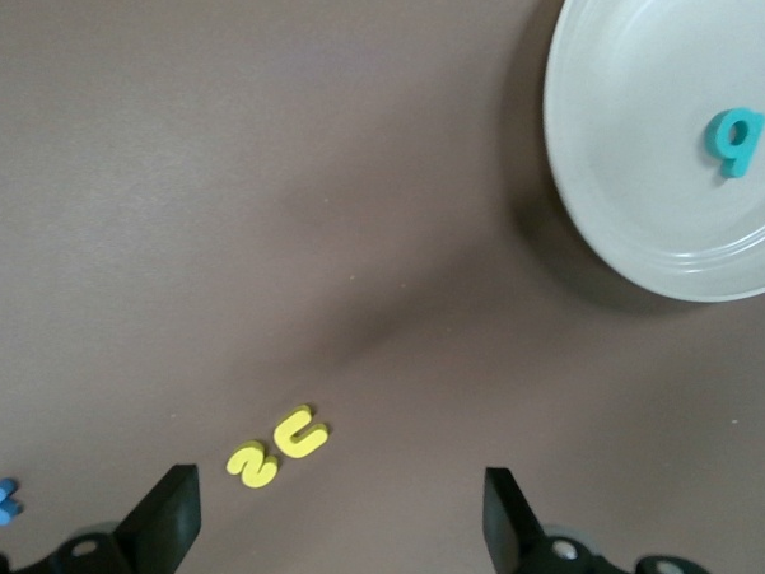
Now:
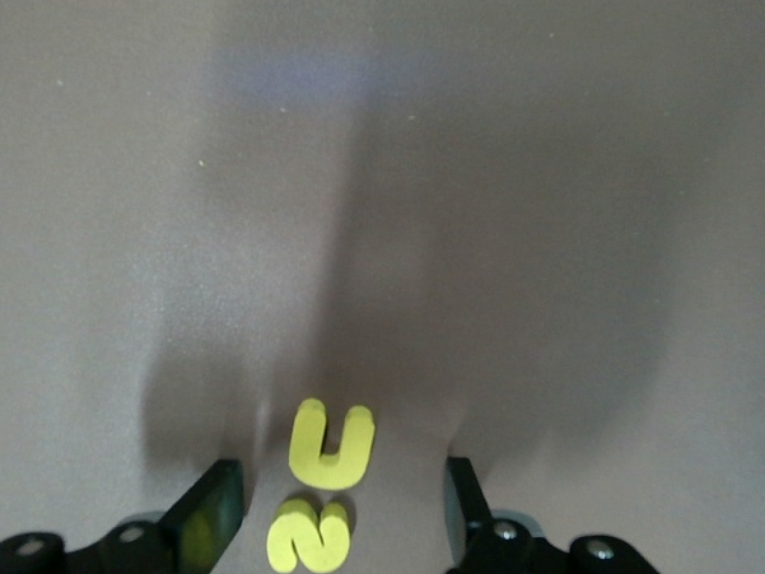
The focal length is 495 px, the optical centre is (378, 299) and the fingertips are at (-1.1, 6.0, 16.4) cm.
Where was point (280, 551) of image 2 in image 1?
[237, 464]
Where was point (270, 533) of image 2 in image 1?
[238, 451]
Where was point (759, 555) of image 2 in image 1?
out of view
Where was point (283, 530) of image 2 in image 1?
[244, 455]
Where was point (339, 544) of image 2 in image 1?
[268, 474]
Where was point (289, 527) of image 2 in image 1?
[249, 455]
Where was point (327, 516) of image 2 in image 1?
[268, 461]
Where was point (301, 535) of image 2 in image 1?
[252, 461]
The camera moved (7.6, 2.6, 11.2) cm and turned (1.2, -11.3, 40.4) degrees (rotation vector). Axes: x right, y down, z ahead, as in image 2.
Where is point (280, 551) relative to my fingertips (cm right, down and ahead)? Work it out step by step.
Match in image 1: (237, 464)
Lens distortion: small
With the camera's turn undone = (237, 464) rotated by (-1.2, 11.3, -40.4) degrees = (471, 492)
Disparity in x = 471 - 280 = 191 px
Pixels from centre = 471 - 378 = 93 px
Depth = (focal length · move right - pixels from centre · move ahead) / disparity = (495 · 7.6 - 93 · 11.2) / 191 = (3762 - 1041.6) / 191 = 2720.4 / 191 = 14.2 cm
Right of the camera = (x - centre x) · depth / focal length = (280 - 378) · 14.2 / 495 = -2.8 cm
Down from the camera = (y - centre y) · depth / focal length = (551 - 299) · 14.2 / 495 = 7.2 cm
Offset = (right, down, depth) - fingertips = (-2.8, 7.2, 14.2) - (-1.1, 6.0, 16.4) = (-1.7, 1.2, -2.2) cm
Would the fingertips close on that exact spot? maybe
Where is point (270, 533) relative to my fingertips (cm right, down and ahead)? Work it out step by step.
Match in image 1: (238, 451)
Lens distortion: small
With the camera's turn undone = (238, 451) rotated by (-1.2, 11.3, -40.4) degrees = (464, 481)
Disparity in x = 464 - 270 = 194 px
Pixels from centre = 464 - 378 = 86 px
Depth = (focal length · move right - pixels from centre · move ahead) / disparity = (495 · 7.6 - 86 · 11.2) / 194 = (3762 - 963.2) / 194 = 2798.8 / 194 = 14.4 cm
Right of the camera = (x - centre x) · depth / focal length = (270 - 378) · 14.4 / 495 = -3.1 cm
Down from the camera = (y - centre y) · depth / focal length = (533 - 299) · 14.4 / 495 = 6.8 cm
Offset = (right, down, depth) - fingertips = (-3.1, 6.8, 14.4) - (-1.1, 6.0, 16.4) = (-2.0, 0.8, -2.0) cm
Would the fingertips close on that exact spot? maybe
